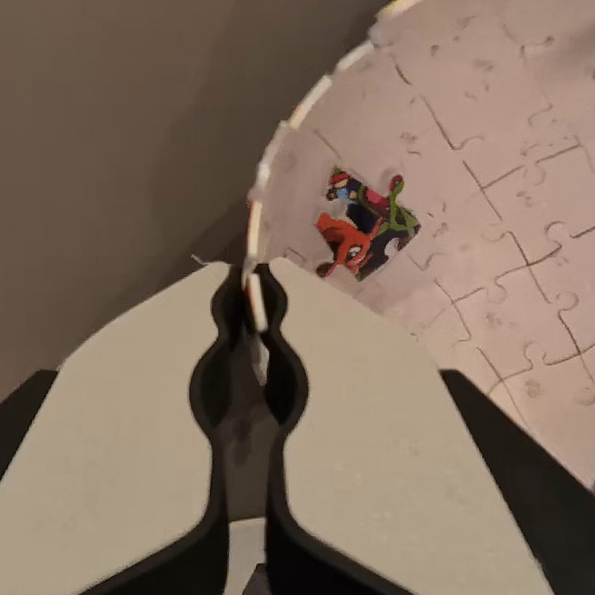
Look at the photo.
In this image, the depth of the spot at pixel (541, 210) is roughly 0.17 meters.
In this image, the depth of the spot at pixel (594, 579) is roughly 0.07 meters.
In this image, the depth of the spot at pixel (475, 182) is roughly 0.17 meters.
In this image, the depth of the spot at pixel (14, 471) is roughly 0.07 meters.
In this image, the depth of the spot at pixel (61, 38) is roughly 0.13 meters.
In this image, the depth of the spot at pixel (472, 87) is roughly 0.15 meters.
